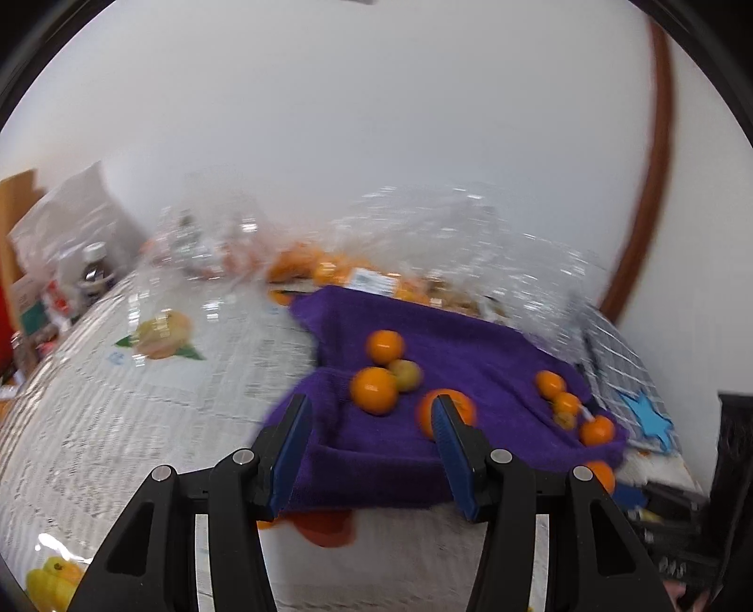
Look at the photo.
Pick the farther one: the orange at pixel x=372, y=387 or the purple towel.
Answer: orange
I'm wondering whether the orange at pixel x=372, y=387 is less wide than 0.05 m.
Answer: yes
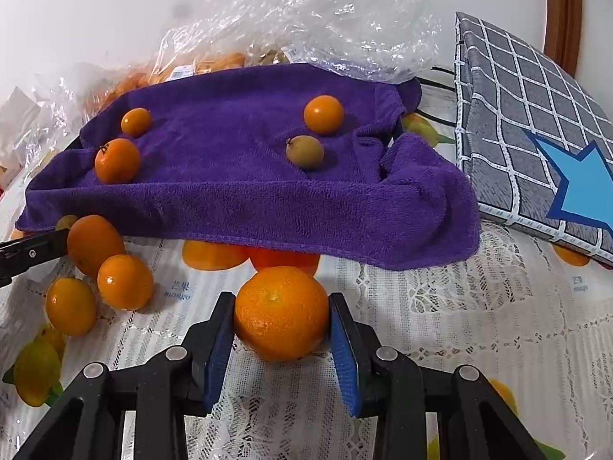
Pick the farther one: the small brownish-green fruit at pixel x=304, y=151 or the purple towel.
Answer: purple towel
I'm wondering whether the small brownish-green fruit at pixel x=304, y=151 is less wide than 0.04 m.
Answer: yes
